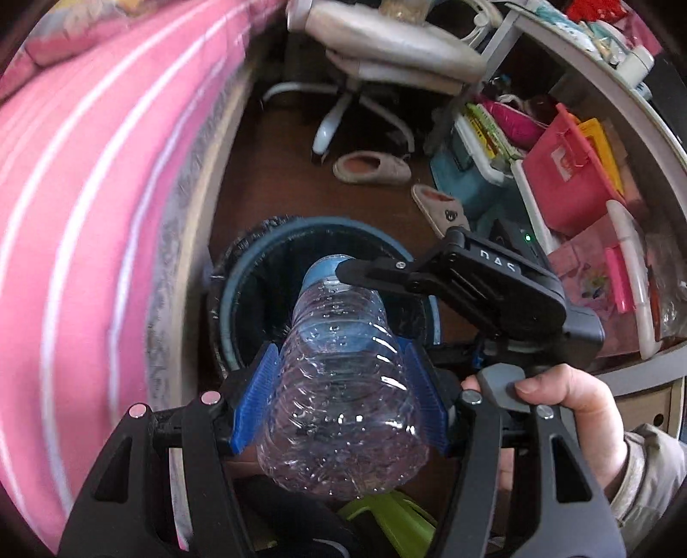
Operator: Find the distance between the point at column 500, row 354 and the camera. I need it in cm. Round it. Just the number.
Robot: 12
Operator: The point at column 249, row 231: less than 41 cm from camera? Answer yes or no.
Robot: yes
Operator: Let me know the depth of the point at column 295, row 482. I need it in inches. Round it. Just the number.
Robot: 3
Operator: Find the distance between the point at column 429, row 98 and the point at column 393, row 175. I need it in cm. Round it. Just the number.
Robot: 45
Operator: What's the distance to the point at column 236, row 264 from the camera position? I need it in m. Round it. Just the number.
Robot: 0.28
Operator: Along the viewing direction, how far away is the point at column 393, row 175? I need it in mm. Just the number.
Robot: 764
